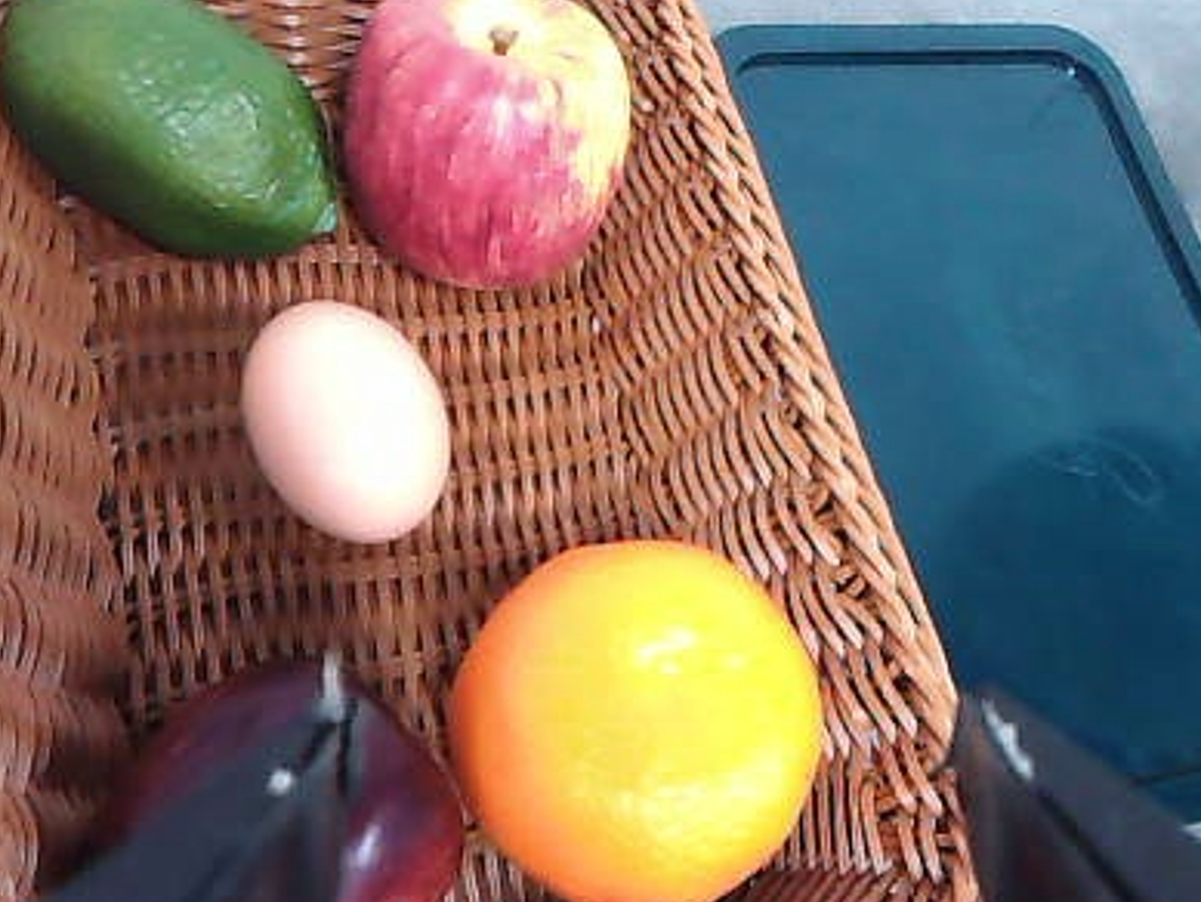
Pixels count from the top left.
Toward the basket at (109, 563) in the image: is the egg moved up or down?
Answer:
down
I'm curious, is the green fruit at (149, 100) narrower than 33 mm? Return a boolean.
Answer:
false
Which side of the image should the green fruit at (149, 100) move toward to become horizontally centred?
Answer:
right
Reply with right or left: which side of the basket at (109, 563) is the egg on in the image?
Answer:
right
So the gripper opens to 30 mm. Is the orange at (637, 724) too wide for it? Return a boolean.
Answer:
true
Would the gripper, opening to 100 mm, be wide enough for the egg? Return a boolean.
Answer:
true
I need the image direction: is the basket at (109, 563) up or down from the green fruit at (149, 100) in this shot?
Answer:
down
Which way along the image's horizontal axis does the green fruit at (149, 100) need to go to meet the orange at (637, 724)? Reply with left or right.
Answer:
right
